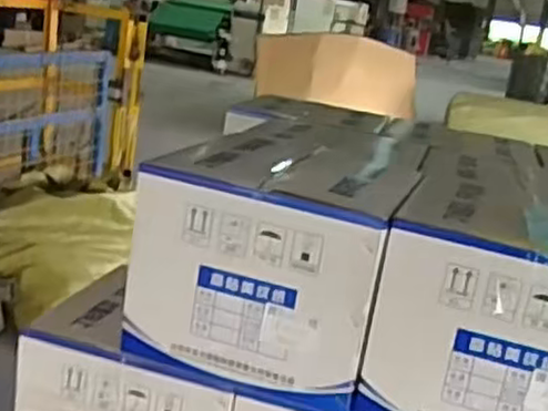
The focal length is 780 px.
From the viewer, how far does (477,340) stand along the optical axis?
828 mm

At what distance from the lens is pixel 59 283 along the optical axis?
2.409 m

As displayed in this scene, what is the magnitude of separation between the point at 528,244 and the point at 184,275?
0.386m

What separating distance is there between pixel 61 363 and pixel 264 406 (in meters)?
0.262

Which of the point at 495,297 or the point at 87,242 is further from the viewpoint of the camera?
the point at 87,242

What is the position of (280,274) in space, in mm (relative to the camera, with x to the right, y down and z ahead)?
(7, 77, 869)

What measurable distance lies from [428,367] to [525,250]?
0.549 feet

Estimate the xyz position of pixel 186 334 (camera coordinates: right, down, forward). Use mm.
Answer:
(-103, 152, 924)

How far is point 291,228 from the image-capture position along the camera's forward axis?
33.63 inches

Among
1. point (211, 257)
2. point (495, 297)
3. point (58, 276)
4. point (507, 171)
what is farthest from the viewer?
point (58, 276)

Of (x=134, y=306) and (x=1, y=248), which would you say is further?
(x=1, y=248)

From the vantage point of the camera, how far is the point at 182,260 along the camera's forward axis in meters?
0.907

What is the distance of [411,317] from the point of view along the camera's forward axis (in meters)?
0.845

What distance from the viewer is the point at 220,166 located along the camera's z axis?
0.916 m

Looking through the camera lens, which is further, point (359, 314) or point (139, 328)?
point (139, 328)

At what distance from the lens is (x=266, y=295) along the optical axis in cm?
88.1

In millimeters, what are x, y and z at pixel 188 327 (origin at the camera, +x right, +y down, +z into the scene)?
(-101, 144, 922)

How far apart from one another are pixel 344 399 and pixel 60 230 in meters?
1.748

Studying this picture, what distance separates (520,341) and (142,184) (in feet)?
1.476

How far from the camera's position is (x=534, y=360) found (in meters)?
0.816

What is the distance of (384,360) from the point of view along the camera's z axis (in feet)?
2.831

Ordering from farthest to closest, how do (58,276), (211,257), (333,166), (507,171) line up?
1. (58,276)
2. (507,171)
3. (333,166)
4. (211,257)

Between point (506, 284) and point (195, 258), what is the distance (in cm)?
34.6
